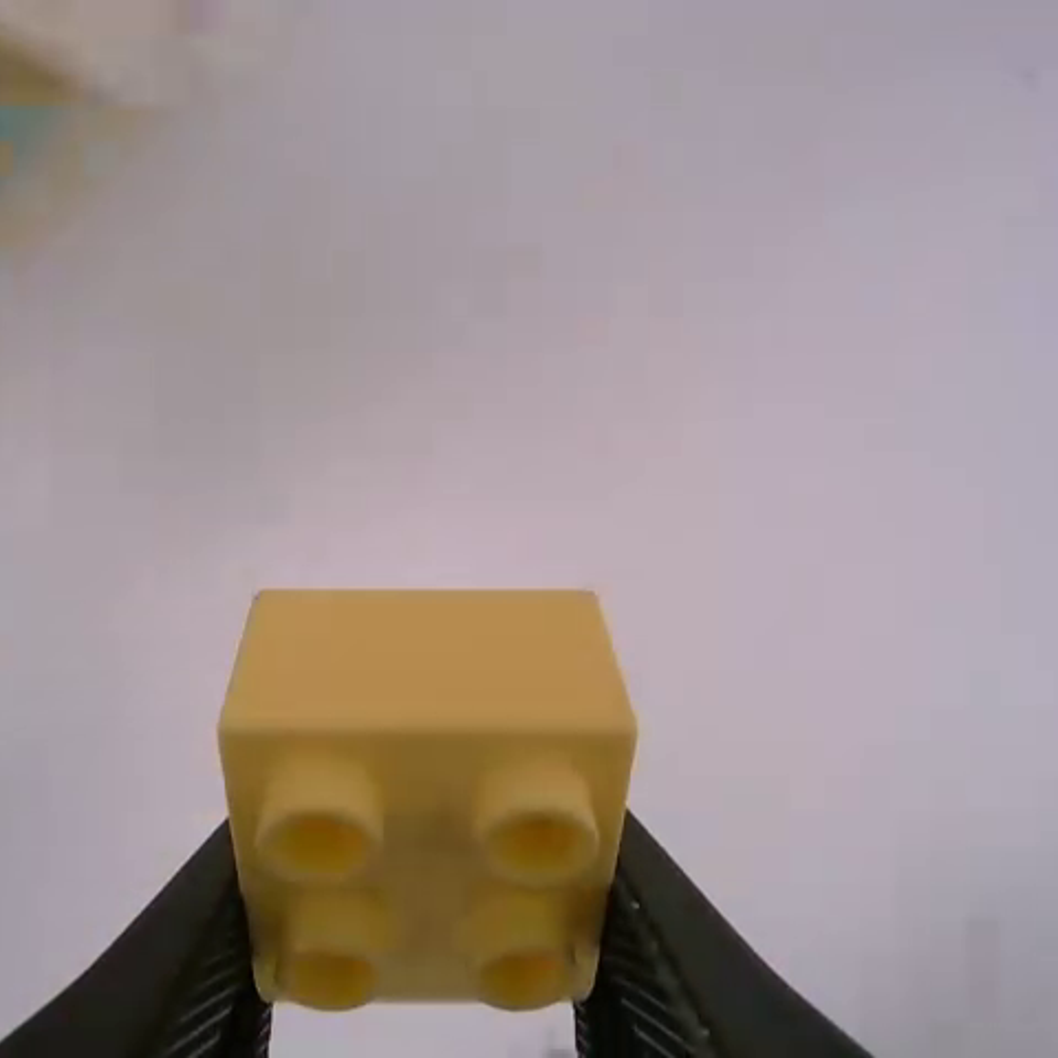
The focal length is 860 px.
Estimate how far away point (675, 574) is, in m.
0.28
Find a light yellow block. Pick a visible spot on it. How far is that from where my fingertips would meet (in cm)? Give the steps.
Where the fingertips would meet: at (424, 849), depth: about 9.5 cm
Light yellow block: at (428, 748), depth: about 6.5 cm
Forward = object depth - fingertip depth = 6.5 - 9.5 = -3.0 cm
Right of the fingertips: about 0.0 cm
Down from the fingertips: about -1.8 cm
Total distance = sqrt(forward^2 + right^2 + down^2) = sqrt((-3.0)^2 + 0.0^2 + (-1.8)^2) = 3.5 cm
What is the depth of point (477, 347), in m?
0.24
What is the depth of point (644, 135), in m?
0.24
